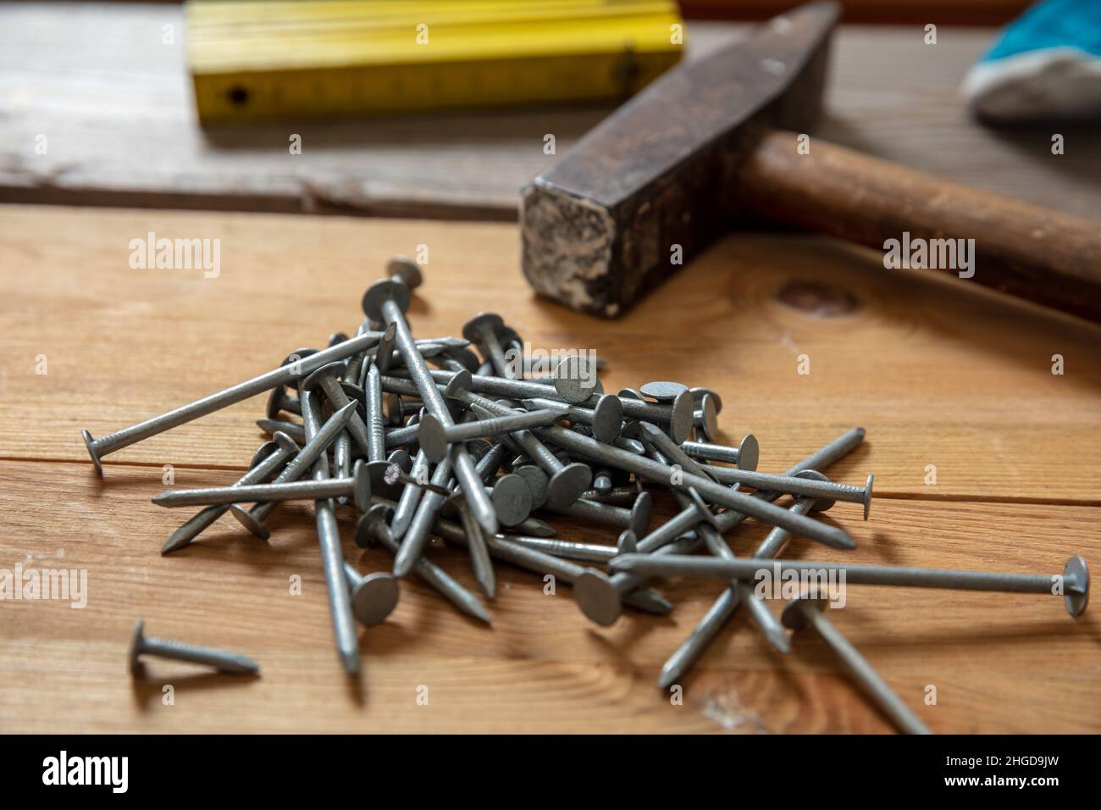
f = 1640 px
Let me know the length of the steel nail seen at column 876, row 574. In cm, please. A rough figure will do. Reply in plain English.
End to end, the steel nail seen at column 876, row 574 spans about 7 cm.

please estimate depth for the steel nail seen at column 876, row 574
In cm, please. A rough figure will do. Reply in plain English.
The camera sees the steel nail seen at column 876, row 574 at a depth of 23 cm.

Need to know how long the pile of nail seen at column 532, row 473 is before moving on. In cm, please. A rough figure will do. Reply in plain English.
Measured along its longest side, the pile of nail seen at column 532, row 473 is about 15 cm.

